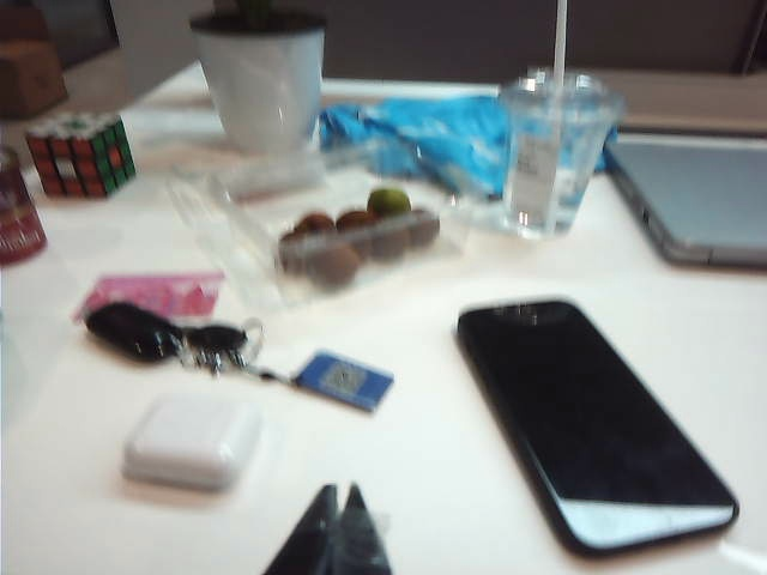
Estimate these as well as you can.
Question: What is the longest measurement of the black phone?
Answer: about 16.1 cm

